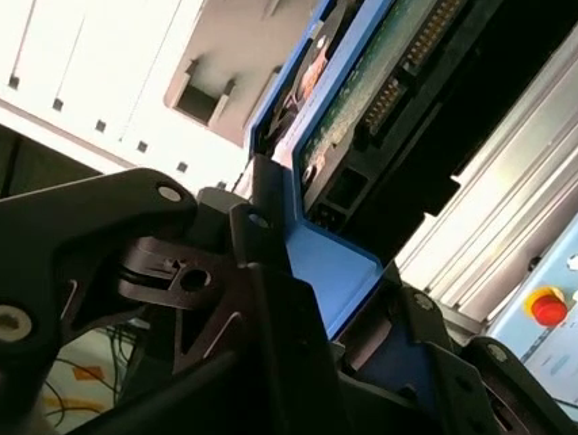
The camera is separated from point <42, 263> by 8 centimeters.
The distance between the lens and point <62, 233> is 9 centimeters.
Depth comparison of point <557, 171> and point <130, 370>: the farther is point <130, 370>.
